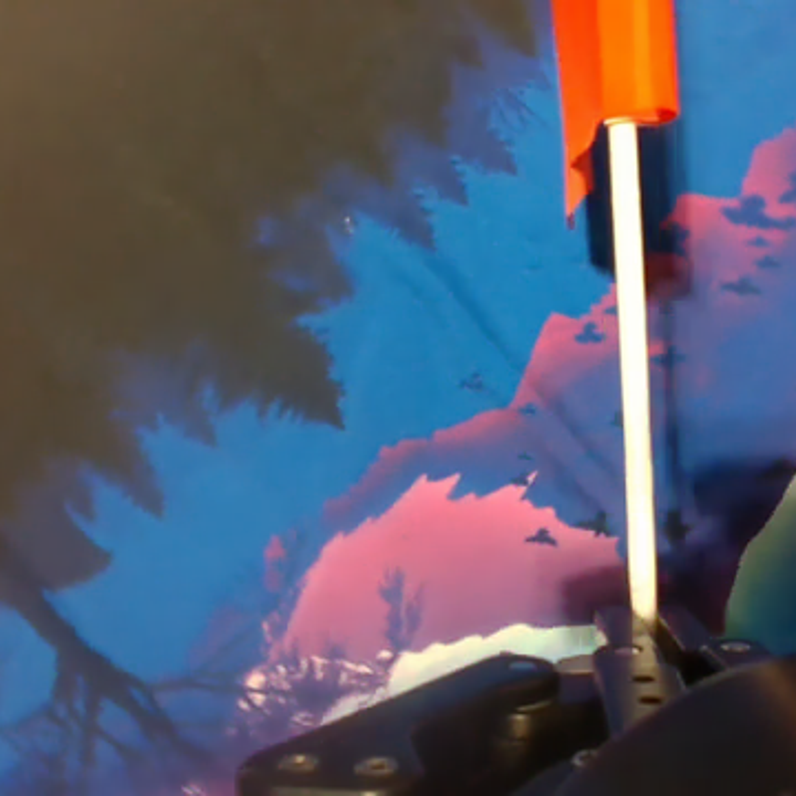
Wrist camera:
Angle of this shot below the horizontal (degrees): 83
